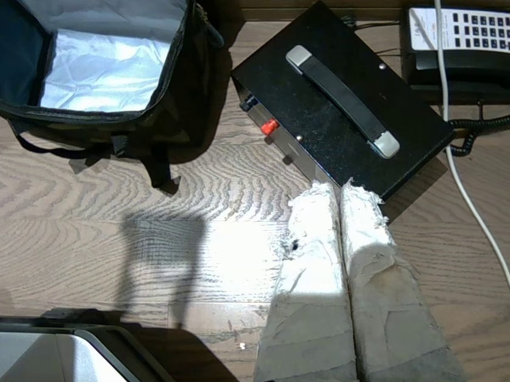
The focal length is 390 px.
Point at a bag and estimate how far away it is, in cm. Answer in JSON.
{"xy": [88, 69], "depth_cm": 69.6}
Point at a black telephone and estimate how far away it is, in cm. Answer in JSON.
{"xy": [489, 63], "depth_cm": 61.5}
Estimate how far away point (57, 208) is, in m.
0.66
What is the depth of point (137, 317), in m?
0.63
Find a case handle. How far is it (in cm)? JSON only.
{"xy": [305, 63], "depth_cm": 53.1}
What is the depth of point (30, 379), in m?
0.36
